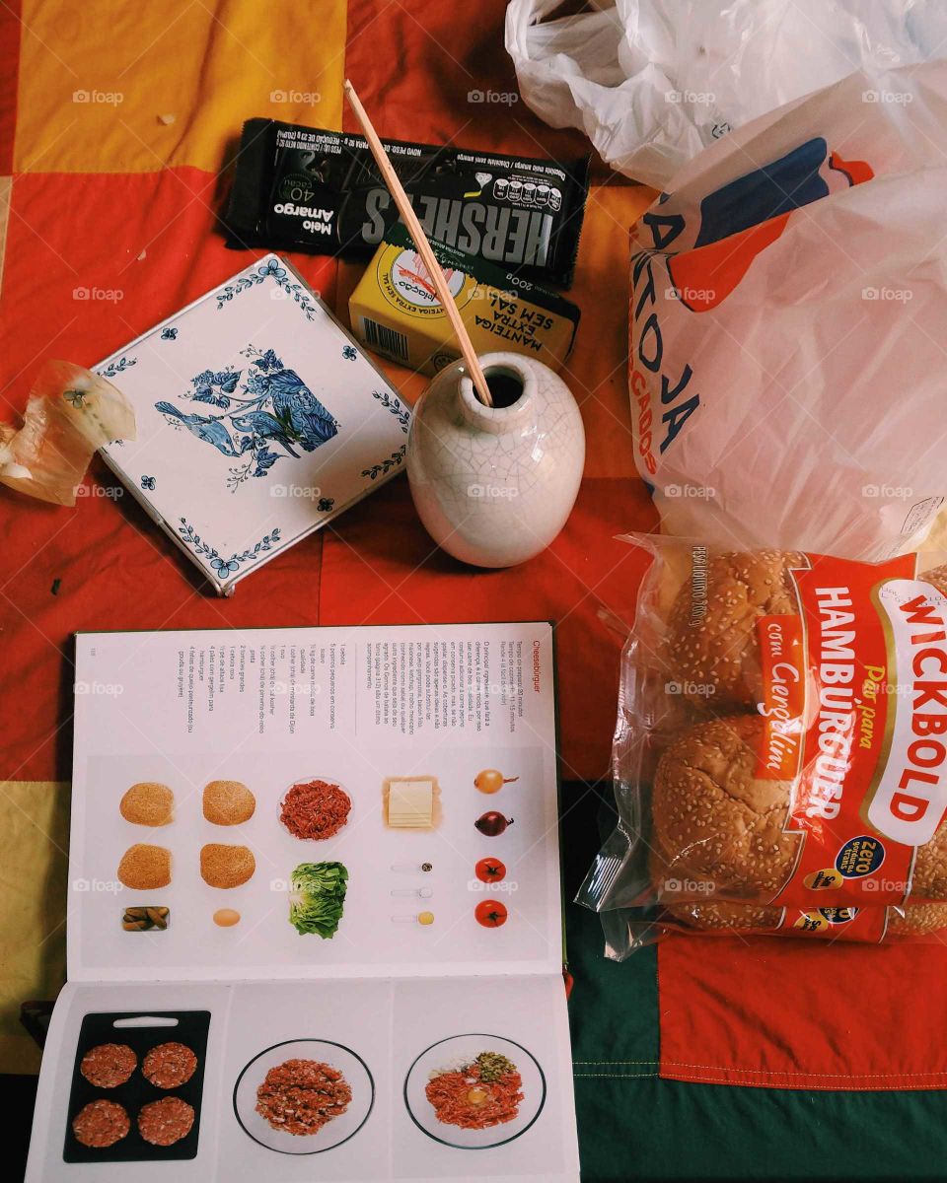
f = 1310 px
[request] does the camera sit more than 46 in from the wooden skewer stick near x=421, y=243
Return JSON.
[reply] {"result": false}
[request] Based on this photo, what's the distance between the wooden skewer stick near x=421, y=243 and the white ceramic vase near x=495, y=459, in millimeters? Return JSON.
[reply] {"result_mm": 100}
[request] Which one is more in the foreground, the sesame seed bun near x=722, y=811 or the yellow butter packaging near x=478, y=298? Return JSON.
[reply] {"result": "sesame seed bun"}
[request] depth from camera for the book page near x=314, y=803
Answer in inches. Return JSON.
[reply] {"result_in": 24.6}
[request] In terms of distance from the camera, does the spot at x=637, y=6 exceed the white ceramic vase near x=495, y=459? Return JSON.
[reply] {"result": true}
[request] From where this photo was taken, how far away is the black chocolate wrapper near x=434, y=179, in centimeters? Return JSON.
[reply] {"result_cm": 67.8}
